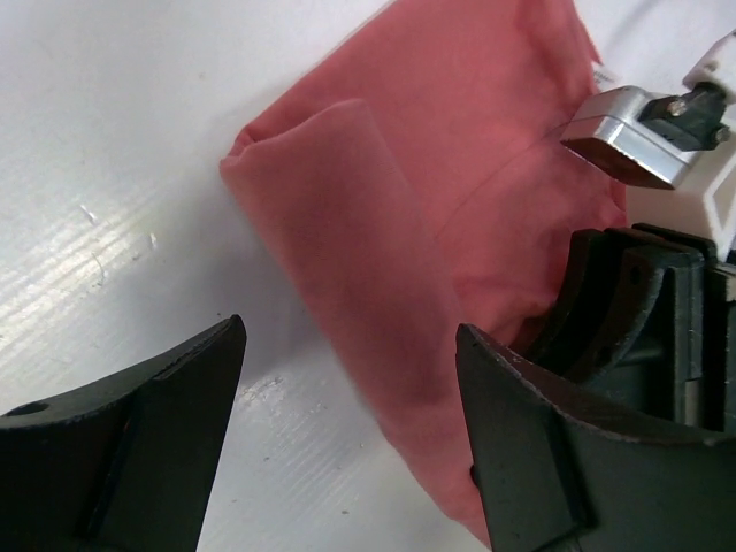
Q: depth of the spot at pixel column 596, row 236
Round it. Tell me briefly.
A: About 20 cm from the camera.
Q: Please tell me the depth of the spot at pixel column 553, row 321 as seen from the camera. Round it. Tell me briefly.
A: The camera is 22 cm from the spot at pixel column 553, row 321.
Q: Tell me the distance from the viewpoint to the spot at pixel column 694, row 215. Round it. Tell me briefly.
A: Around 17 cm.
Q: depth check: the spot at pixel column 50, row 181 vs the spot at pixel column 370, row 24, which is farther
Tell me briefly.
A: The spot at pixel column 370, row 24 lies farther out.
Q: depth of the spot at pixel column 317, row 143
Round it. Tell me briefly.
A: Looks like 16 cm.
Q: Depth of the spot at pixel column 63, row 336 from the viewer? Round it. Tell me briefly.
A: Approximately 17 cm.
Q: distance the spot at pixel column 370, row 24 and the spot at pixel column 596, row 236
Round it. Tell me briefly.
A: Looks like 14 cm.
